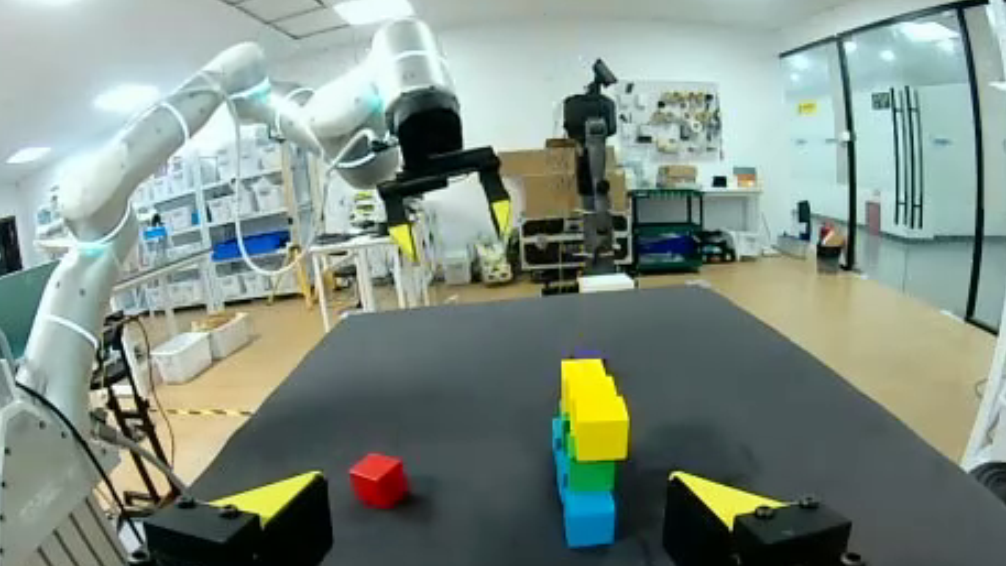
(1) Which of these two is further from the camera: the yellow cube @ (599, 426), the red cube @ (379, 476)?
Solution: red cube
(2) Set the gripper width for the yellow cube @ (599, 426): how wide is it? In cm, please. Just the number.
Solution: 3.4
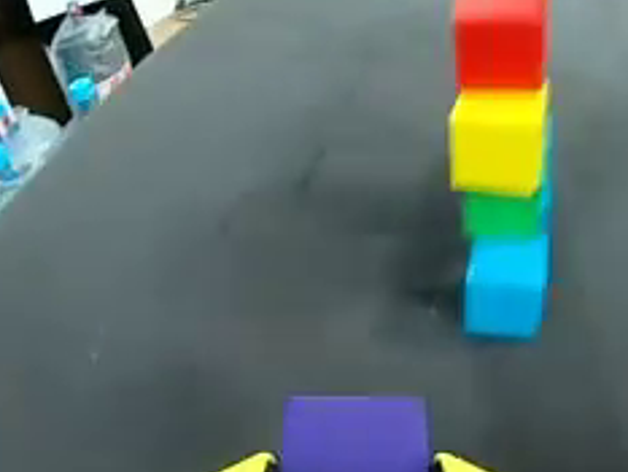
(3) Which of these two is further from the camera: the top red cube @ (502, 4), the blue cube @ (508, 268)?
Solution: blue cube
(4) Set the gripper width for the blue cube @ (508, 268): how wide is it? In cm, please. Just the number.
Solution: 3.1
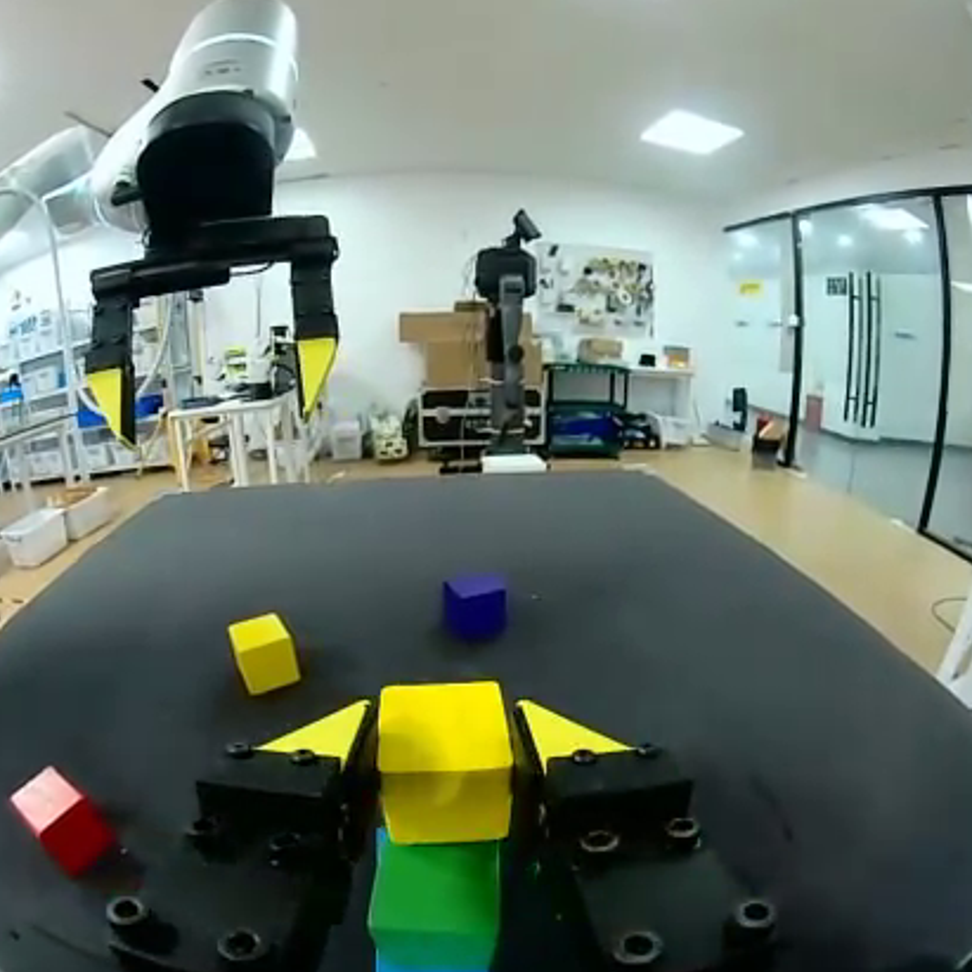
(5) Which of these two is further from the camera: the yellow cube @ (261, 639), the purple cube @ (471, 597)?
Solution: purple cube
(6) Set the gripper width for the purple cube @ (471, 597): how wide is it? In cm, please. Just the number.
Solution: 3.6
